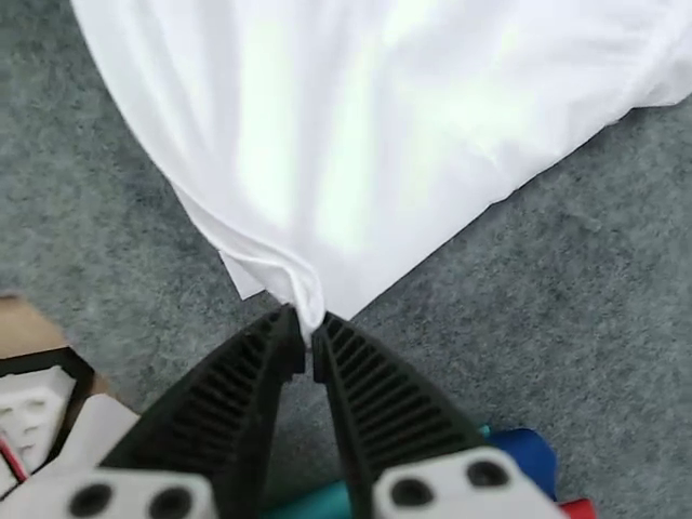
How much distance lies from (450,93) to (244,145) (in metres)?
0.07

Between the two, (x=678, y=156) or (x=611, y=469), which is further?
(x=611, y=469)

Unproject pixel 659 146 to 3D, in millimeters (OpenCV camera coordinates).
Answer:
(133, -45, 205)

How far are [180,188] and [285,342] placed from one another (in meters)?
0.07

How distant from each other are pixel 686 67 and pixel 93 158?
221 mm

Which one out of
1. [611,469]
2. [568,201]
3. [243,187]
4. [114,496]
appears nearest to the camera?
[114,496]

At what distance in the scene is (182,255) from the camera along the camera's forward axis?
7.02 inches

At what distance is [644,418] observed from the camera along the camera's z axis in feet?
0.81

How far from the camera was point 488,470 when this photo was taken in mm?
79

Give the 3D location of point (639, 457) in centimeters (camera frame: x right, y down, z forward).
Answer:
(15.5, 10.5, 25.4)

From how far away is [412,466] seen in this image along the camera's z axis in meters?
0.08

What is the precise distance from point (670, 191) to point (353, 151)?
14.4 centimetres

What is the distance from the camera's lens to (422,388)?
10.0 centimetres

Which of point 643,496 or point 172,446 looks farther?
point 643,496

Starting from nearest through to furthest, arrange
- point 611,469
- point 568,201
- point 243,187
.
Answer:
point 243,187 < point 568,201 < point 611,469

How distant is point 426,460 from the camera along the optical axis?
0.271ft

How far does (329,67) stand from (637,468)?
253mm

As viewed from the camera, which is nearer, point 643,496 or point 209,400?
point 209,400

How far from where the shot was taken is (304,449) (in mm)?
211

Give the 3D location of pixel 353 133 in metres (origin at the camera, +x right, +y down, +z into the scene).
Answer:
(0.004, -0.042, 0.171)

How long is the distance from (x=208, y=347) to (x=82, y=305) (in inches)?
1.83

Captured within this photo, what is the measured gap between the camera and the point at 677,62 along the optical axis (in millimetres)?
187

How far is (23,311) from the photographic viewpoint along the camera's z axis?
17.3 cm
